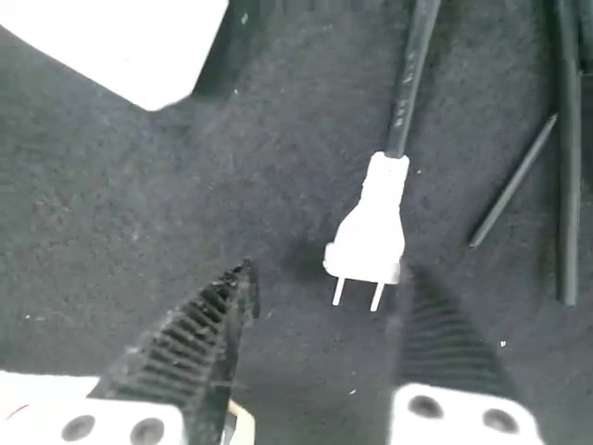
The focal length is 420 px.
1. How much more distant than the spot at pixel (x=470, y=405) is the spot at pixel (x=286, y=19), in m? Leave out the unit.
0.030
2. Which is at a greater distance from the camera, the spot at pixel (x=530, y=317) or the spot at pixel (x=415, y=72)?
spot at pixel (x=530, y=317)
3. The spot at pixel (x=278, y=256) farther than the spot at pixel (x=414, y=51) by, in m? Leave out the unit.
0.030
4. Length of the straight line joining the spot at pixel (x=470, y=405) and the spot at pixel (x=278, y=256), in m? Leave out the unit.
0.075
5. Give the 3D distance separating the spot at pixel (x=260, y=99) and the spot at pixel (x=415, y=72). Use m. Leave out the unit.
0.041
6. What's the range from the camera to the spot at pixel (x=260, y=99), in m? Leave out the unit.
0.114
